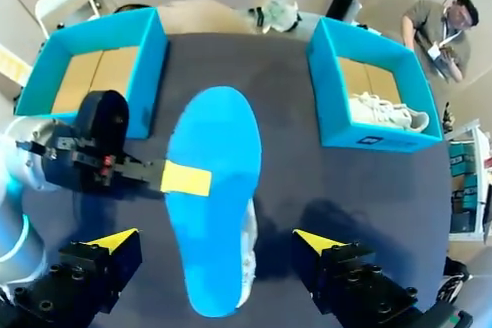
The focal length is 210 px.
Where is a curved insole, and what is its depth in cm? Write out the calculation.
Pixel: (216, 135)
Opposite edges: (166, 200), (247, 202)
Size in pixels = sqrt((247 - 166)^2 + (202 - 200)^2) = 81 px
True size: about 7.3 cm
Depth = focal length * true size / size in pixels = 210 * 7.3 / 81 = 18.9 cm
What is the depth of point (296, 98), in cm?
49.1
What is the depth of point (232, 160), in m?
0.193
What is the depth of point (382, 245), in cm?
39.8
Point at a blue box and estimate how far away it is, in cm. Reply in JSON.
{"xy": [336, 38], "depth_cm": 44.7}
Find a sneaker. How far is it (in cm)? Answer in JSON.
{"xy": [249, 228], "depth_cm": 31.5}
